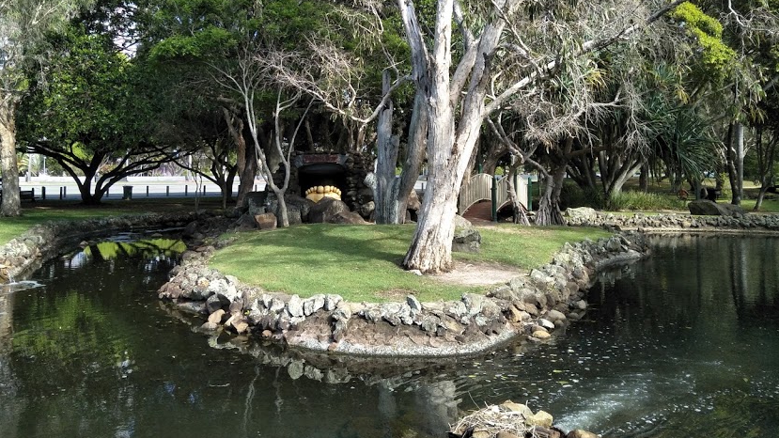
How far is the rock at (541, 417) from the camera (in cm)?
766.4
